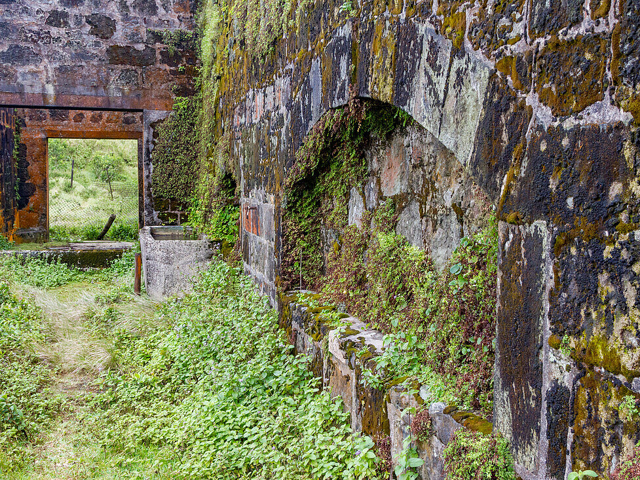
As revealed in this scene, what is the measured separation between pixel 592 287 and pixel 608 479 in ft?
1.35

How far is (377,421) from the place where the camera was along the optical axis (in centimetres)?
224

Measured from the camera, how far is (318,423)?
2.67 m

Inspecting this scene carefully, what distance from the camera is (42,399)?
3819 mm

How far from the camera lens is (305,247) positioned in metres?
3.86

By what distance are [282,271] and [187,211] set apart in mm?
5255

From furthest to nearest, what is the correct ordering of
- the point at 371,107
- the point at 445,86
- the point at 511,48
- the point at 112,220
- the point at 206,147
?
the point at 112,220 > the point at 206,147 > the point at 371,107 > the point at 445,86 > the point at 511,48

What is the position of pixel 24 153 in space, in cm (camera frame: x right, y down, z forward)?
(-719, -210, 1280)

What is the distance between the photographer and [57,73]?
7927 mm

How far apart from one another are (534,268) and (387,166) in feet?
5.19

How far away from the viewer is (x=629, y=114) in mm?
1085

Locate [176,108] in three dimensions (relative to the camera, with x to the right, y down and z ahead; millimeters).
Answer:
(-2313, -2123, 8465)

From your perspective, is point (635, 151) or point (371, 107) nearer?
point (635, 151)

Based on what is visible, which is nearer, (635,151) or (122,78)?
(635,151)

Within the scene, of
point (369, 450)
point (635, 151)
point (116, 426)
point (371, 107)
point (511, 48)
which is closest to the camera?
point (635, 151)

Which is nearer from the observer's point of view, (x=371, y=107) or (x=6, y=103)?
(x=371, y=107)

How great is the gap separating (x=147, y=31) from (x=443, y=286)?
7722 mm

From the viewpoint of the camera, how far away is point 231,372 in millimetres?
3640

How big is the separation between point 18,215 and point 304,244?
1164cm

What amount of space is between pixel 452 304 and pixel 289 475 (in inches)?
46.3

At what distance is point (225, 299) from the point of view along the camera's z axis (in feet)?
16.6

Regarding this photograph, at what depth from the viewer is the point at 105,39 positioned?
809cm

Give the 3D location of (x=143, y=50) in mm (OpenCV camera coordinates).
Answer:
(-2765, -2981, 8242)
